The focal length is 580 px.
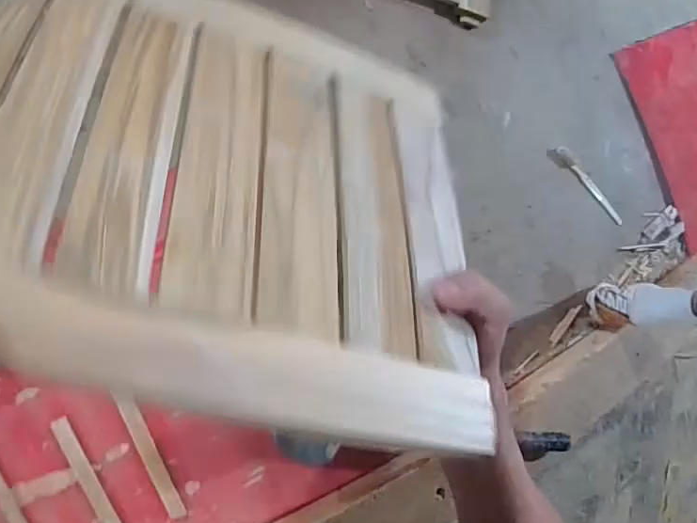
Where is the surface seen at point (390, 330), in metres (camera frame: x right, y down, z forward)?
(0.024, 0.038, 0.324)

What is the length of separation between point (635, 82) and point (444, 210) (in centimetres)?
63.1

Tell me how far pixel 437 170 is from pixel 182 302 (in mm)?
234

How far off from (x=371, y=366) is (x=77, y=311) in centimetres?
15.3

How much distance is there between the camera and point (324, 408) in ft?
0.924

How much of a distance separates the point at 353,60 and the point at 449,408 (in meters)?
0.277

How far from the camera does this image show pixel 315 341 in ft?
0.962

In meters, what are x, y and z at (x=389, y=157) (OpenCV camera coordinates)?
(0.030, -0.072, 0.403)

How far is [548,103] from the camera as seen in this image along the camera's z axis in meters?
0.773

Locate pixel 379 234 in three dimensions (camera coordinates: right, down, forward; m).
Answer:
(0.019, -0.016, 0.357)

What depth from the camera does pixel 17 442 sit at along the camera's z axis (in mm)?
547

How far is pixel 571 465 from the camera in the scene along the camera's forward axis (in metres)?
1.620

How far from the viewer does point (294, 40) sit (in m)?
0.416

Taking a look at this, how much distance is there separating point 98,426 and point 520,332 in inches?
21.00

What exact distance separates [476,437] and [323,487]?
0.380m

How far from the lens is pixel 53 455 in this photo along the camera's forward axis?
557mm

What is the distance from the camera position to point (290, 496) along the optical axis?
63.9 cm

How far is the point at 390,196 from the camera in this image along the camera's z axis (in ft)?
1.251
